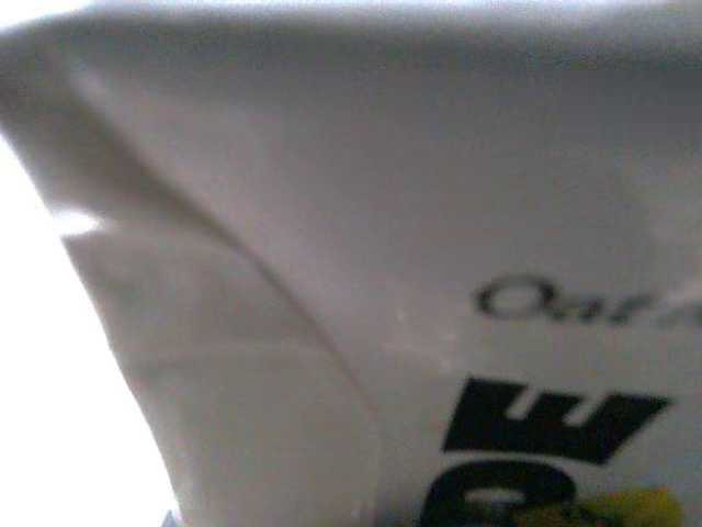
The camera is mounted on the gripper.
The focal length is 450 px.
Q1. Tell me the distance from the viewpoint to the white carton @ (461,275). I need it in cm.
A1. 9.3cm

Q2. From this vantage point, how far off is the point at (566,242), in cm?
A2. 8.8cm

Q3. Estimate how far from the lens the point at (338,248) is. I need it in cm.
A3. 9.3cm

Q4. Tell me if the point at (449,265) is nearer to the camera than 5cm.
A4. No

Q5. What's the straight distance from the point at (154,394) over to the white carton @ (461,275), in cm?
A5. 8.0cm

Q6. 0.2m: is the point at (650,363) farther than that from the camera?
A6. No

